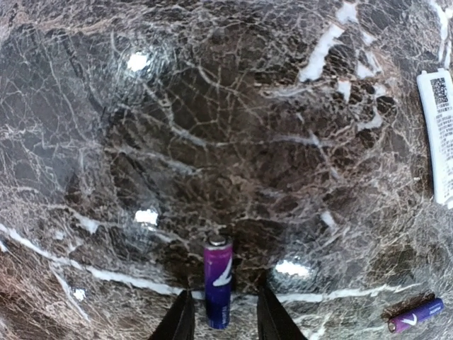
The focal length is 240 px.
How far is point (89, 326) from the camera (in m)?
0.103
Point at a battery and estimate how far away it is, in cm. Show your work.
Pixel: (219, 246)
Edges: (204, 282), (231, 282)
Apparent span = 231 - 204 = 27 px
True span ≈ 1.0 cm
Depth = focal length × true span / apparent span = 240 × 1.0 / 27 = 8.9 cm
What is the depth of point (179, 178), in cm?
8.2
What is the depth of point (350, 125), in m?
0.077
